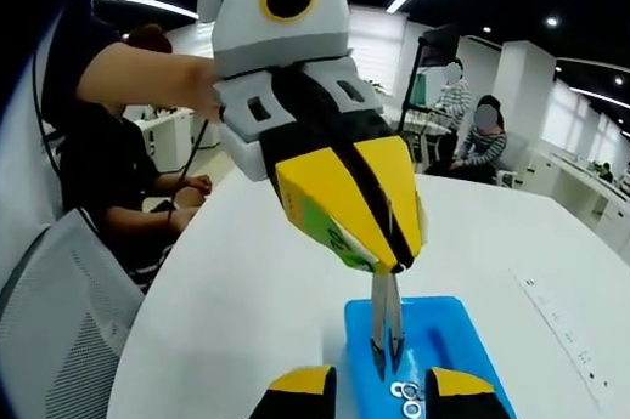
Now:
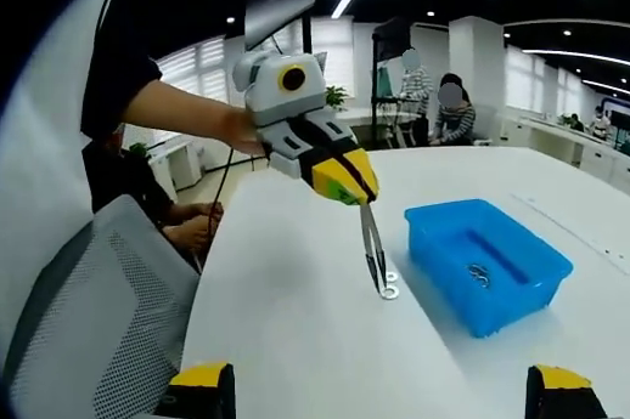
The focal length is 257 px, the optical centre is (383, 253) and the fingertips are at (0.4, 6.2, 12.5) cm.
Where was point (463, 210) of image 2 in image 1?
[432, 309]
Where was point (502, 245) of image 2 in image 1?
[458, 363]
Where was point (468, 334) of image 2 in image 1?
out of view
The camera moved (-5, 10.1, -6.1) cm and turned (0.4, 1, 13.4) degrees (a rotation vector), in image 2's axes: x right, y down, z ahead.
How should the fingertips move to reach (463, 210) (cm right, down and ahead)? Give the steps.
Match in image 1: (432, 309)
Lens distortion: small
Corrected for the turn = (432, 309) rotated by (-0.4, -1, -13.4) degrees = (439, 298)
Disparity in y = 298 - 210 = 88 px
Pixels from centre = 298 - 253 = 45 px
Depth = (focal length * move down - pixels from centre * move ahead) / disparity = (257 * 10.1 - 45 * (-6.1)) / 88 = (2595.7 - (-274.5)) / 88 = 2870.2 / 88 = 32.6 cm
Right of the camera ≈ 10.6 cm
Down from the camera ≈ -5.6 cm
From the fingertips = (right, down, depth) - fingertips = (10.6, -5.6, 32.6) - (0.4, 6.2, 12.5) = (10.2, -11.8, 20.1) cm
Between the fingers? no
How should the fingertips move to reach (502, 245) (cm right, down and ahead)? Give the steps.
Match in image 1: (458, 363)
Lens distortion: too large to triangulate
Depth ≈ 29.4 cm
Right of the camera ≈ 14.7 cm
Down from the camera ≈ -0.9 cm
From the fingertips = (right, down, depth) - fingertips = (14.7, -0.9, 29.4) - (0.4, 6.2, 12.5) = (14.3, -7.1, 16.9) cm
Between the fingers? no
